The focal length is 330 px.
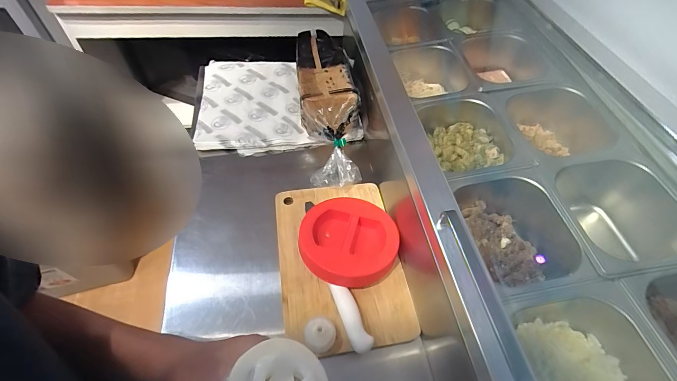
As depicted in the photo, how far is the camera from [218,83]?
830mm

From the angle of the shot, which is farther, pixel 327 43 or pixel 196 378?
pixel 327 43

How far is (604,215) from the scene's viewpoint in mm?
522

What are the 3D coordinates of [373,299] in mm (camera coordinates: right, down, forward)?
(56, 174, 524)

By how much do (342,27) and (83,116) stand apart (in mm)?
980

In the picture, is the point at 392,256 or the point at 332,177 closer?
the point at 392,256

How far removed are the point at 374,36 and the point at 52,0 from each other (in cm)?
89.8

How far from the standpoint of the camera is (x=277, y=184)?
0.67 metres

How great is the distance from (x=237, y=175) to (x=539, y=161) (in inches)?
21.34

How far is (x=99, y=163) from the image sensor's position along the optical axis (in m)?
1.33

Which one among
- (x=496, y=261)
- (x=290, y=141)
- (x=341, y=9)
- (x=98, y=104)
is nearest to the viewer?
(x=496, y=261)

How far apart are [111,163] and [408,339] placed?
1349 millimetres

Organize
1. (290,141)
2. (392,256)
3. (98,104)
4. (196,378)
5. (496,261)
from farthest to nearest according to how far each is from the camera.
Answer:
(98,104), (290,141), (392,256), (496,261), (196,378)

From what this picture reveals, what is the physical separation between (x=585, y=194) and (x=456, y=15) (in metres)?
0.58

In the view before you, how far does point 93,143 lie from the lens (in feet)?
4.19

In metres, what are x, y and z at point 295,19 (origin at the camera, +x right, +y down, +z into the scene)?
(-0.129, -0.510, 0.998)

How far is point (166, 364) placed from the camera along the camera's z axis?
281 millimetres

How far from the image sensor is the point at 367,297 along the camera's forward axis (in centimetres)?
52.6

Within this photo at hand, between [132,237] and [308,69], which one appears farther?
[132,237]

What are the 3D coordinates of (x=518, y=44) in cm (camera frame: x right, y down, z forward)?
(37.0, -30.1, 68.2)

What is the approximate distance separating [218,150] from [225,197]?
0.380 feet

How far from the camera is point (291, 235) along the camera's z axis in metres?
0.58

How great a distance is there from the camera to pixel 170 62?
1192mm
